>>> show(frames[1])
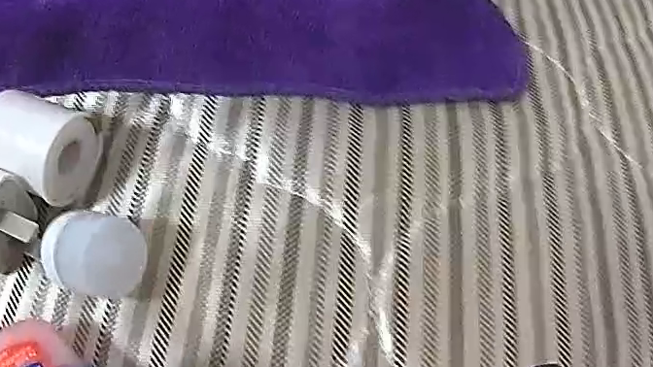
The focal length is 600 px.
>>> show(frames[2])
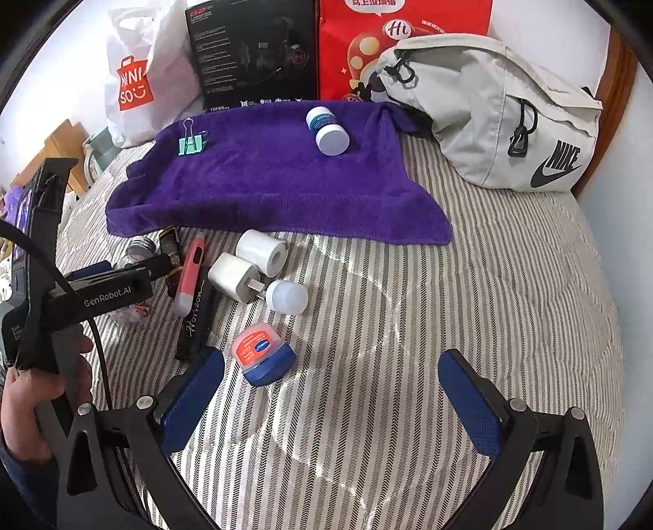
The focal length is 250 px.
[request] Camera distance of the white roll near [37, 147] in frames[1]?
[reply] Approx. 161 mm
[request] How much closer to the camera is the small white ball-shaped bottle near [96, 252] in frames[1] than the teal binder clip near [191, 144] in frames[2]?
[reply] 127 mm
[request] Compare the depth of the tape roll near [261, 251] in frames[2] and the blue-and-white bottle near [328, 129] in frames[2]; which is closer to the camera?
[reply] The tape roll
